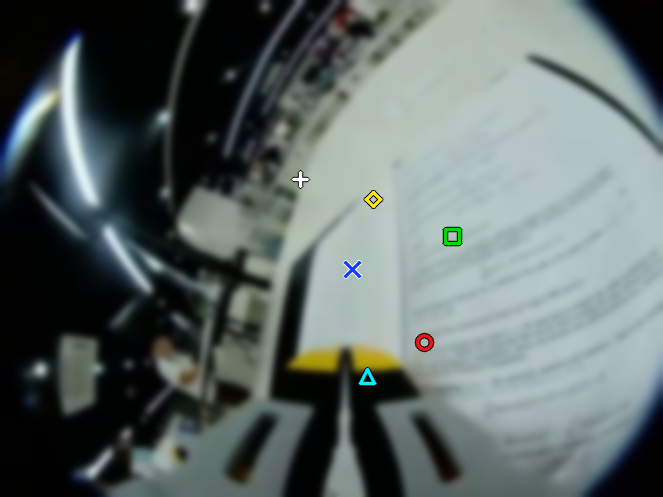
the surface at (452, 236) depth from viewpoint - 0.11 metres
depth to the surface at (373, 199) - 0.22 metres
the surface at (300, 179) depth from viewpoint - 2.54 metres
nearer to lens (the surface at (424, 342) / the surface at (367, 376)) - the surface at (367, 376)
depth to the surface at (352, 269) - 0.21 metres
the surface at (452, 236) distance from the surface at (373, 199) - 0.12 metres
